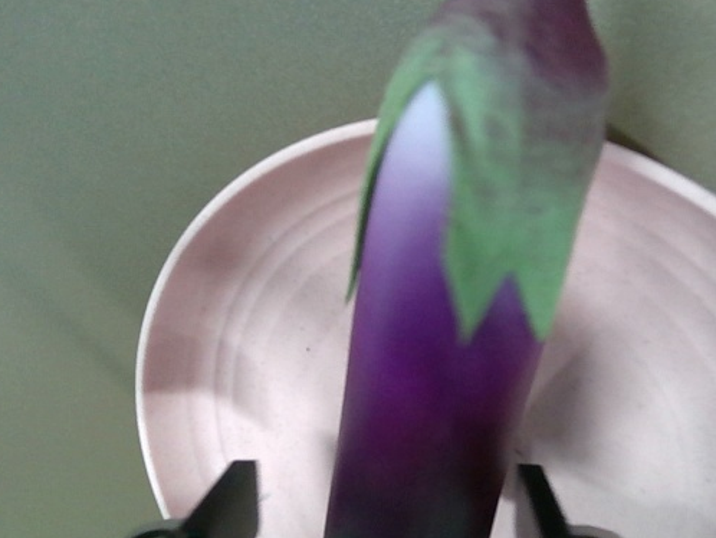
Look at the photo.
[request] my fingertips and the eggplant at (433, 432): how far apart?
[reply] 3.0 in
